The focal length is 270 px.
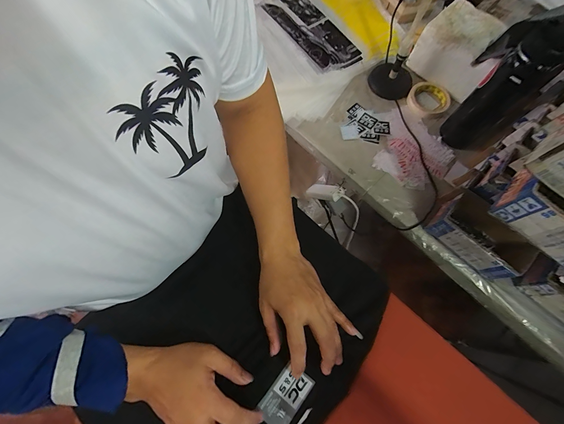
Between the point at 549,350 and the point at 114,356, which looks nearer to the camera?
the point at 114,356

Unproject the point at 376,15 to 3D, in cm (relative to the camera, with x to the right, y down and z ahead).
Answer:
(27.4, -56.7, 78.2)

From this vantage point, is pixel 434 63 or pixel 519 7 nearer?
pixel 434 63

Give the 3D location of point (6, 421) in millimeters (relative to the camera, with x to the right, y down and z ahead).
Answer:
(-1112, 846, 1096)

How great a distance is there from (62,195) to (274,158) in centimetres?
22.8

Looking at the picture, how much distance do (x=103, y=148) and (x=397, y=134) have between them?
0.638 m

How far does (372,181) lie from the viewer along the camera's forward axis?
1.985 ft

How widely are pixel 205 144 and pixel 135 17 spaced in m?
0.112

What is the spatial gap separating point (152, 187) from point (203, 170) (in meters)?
0.059

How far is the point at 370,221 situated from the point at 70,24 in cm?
124.2

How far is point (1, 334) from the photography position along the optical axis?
10.30 inches

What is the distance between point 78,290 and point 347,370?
0.323 metres

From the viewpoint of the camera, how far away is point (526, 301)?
0.531 meters

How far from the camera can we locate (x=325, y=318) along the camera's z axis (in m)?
0.345

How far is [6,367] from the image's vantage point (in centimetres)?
25.1

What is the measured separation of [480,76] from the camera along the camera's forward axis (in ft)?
1.934

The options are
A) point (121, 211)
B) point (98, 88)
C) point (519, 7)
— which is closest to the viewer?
point (98, 88)

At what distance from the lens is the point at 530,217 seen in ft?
1.193

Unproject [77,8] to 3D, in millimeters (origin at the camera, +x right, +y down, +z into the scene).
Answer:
(-99, -99, 132)

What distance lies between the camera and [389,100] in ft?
2.241

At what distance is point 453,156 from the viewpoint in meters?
0.638

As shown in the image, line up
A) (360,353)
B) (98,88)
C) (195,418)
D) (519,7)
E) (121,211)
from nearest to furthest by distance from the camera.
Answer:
(98,88)
(121,211)
(195,418)
(360,353)
(519,7)
